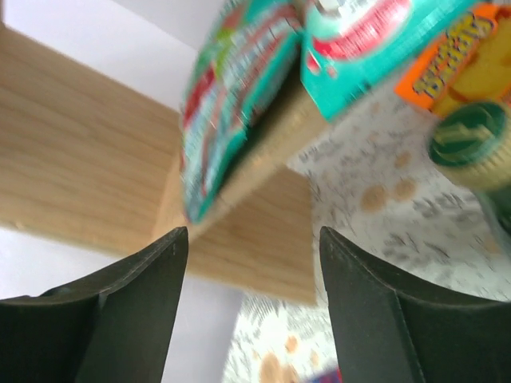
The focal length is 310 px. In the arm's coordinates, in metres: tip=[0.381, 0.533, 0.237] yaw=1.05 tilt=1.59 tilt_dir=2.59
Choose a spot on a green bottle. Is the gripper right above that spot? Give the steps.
Green bottle: at (471, 143)
Where the gripper would land: (486, 323)
Gap right in the image ~ 0.089 m, ignoring height (the point only appears left of the landing spot because of the viewpoint)
Gap up in the image ~ -0.007 m, ignoring height (the point only appears above the landing spot because of the viewpoint)
Image right, in the arm's axes = (cos(yaw), sin(yaw)) = (cos(1.05), sin(1.05)) = (0.498, 0.867)
Image up, in the arm's axes = (-sin(yaw), cos(yaw)) = (-0.867, 0.498)
Move = gap right * image right + gap up * image up = 0.089 * (0.498, 0.867) + (-0.007) * (-0.867, 0.498) = (0.050, 0.074) m
Goal = tip + move = (0.381, 0.533) + (0.050, 0.074) = (0.431, 0.607) m
Length of the move = sqrt(0.050**2 + 0.074**2) = 0.089 m
Lined up (within 0.02 m)? 0.089 >= 0.02, so no
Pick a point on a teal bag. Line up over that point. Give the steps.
Teal bag: at (249, 52)
Where the gripper would land: (486, 323)
Gap right in the image ~ 0.047 m, ignoring height (the point only appears left of the landing spot because of the viewpoint)
Gap up in the image ~ 0.067 m
Image right, in the arm's axes = (cos(yaw), sin(yaw)) = (cos(1.05), sin(1.05)) = (0.498, 0.867)
Image up, in the arm's axes = (-sin(yaw), cos(yaw)) = (-0.867, 0.498)
Move = gap right * image right + gap up * image up = 0.047 * (0.498, 0.867) + 0.067 * (-0.867, 0.498) = (-0.035, 0.074) m
Goal = tip + move = (0.381, 0.533) + (-0.035, 0.074) = (0.346, 0.607) m
Length of the move = sqrt((-0.035)**2 + 0.074**2) = 0.082 m
Already lined up (within 0.02 m)? 0.082 >= 0.02, so no
